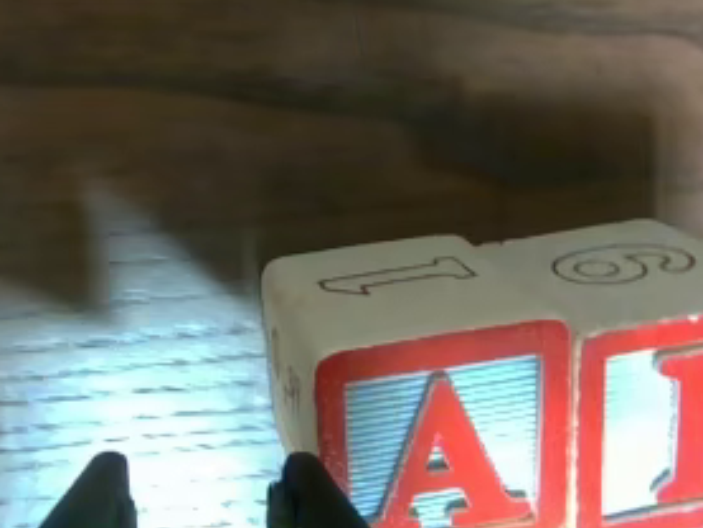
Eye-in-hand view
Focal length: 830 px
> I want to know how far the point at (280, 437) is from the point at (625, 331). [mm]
Around 48 millimeters.
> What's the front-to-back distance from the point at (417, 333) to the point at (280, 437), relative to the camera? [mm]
Around 26 millimeters.
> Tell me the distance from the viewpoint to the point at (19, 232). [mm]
Around 104 millimeters.
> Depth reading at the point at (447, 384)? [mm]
Around 95 millimeters.
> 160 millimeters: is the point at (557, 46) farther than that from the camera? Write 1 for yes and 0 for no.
0
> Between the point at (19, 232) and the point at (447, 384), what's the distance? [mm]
Around 58 millimeters.
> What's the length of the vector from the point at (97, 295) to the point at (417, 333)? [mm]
Around 45 millimeters.
